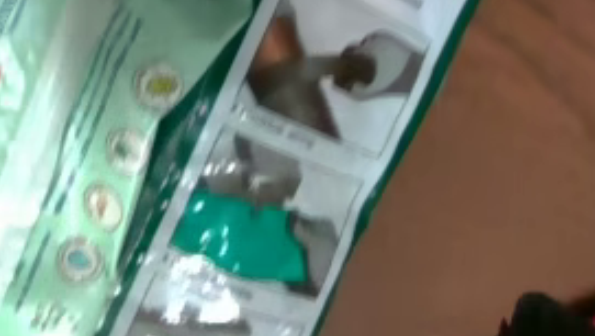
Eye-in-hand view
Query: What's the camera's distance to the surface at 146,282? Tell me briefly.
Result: The distance between the lens and the surface at 146,282 is 21.0cm.
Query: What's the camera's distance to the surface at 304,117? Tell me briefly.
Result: The distance between the lens and the surface at 304,117 is 20.6cm.
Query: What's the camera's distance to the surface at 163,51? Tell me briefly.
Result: The distance between the lens and the surface at 163,51 is 17.1cm.
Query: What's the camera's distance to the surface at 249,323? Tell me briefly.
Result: The distance between the lens and the surface at 249,323 is 21.9cm.
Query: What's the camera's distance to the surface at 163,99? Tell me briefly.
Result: The distance between the lens and the surface at 163,99 is 17.2cm.
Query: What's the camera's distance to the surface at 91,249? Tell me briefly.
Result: The distance between the lens and the surface at 91,249 is 18.9cm.
